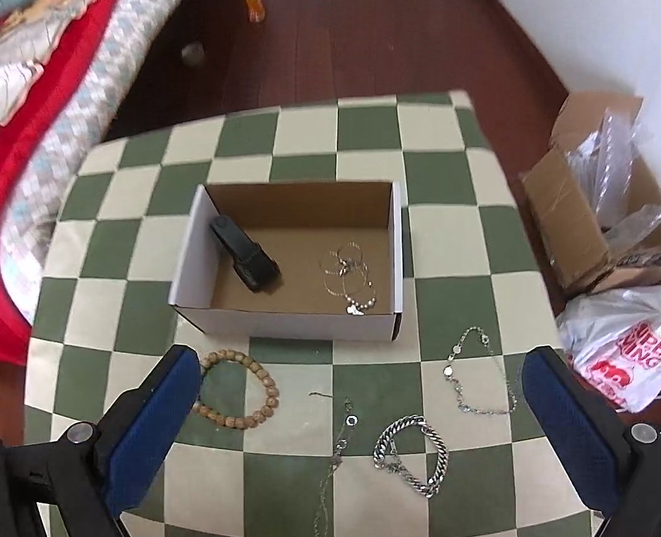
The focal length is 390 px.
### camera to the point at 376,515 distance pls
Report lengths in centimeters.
26.9 centimeters

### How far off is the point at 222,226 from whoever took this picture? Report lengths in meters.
0.337 meters

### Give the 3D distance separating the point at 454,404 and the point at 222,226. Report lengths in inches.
10.0 inches

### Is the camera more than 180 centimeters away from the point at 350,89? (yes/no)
no

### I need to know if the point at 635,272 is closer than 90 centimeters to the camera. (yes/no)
yes

